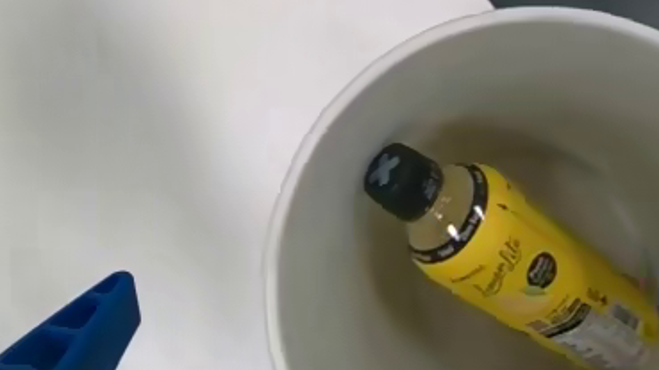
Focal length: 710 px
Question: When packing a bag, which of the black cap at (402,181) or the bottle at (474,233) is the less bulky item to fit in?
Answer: the black cap

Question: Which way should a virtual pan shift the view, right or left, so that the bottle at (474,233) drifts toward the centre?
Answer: right

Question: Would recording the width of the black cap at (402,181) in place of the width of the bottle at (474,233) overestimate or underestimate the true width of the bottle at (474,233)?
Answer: underestimate

